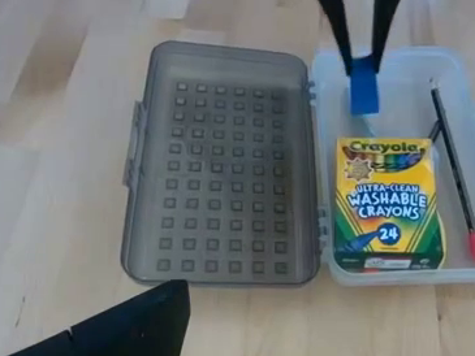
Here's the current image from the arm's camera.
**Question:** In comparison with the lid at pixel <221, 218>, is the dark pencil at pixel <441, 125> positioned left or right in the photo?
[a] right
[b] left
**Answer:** a

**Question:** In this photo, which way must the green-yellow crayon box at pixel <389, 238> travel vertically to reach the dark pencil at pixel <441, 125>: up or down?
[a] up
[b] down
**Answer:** a

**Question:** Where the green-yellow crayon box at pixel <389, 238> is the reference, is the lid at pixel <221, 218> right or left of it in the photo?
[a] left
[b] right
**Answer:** a

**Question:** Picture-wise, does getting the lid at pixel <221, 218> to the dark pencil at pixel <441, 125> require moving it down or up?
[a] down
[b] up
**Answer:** b

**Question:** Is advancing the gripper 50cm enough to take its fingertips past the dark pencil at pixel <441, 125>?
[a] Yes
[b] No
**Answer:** a

